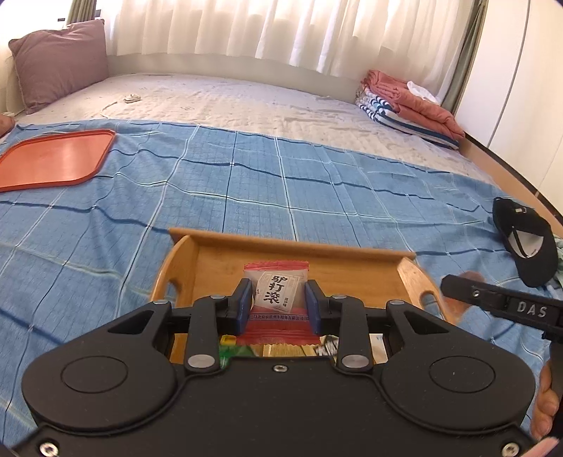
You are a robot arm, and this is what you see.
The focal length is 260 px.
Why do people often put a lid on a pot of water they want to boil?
A lid traps heat, so the water boils sooner.
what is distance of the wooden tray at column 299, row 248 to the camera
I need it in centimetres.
35.4 centimeters
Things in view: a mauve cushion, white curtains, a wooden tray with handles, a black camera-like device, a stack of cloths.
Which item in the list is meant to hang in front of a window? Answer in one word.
Curtains
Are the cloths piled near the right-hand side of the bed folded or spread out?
The cloths are folded in a stack.
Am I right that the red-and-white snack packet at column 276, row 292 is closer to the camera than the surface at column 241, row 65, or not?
yes
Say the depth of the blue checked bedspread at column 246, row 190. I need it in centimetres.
47.1 centimeters
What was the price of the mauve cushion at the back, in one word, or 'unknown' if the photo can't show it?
Unknown
